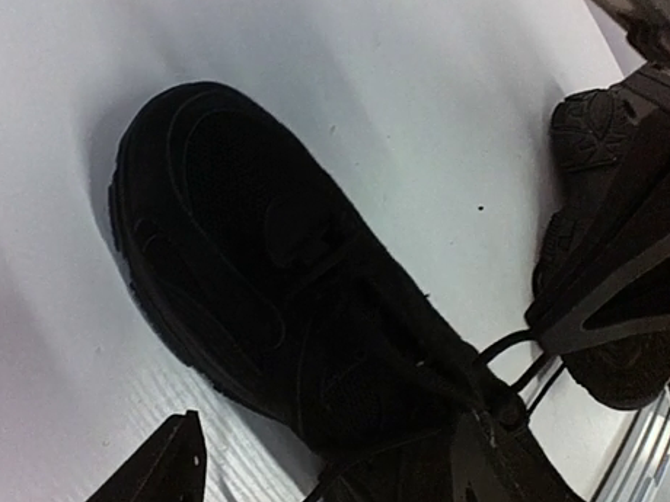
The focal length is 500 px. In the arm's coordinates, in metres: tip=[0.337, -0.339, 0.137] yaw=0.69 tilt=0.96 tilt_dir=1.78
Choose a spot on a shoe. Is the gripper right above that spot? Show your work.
Shoe: pixel (265, 281)
Where the gripper would land: (170, 393)
Error right in the picture: about 0.012 m
Error up in the picture: about 0.043 m
Picture right, in the arm's axes = (cos(yaw), sin(yaw)) = (cos(0.69), sin(0.69)) = (0.771, 0.637)
Picture up, in the arm's axes = (-sin(yaw), cos(yaw)) = (-0.637, 0.771)
Move = error right * picture right + error up * picture up = 0.012 * (0.771, 0.637) + 0.043 * (-0.637, 0.771) = (-0.018, 0.041) m
Target = tip + move = (0.337, -0.339) + (-0.018, 0.041) = (0.319, -0.298) m
Distance to move = sqrt((-0.018)^2 + 0.041^2) = 0.045 m
Lined up (within 0.02 m)? 0.045 >= 0.02, so no
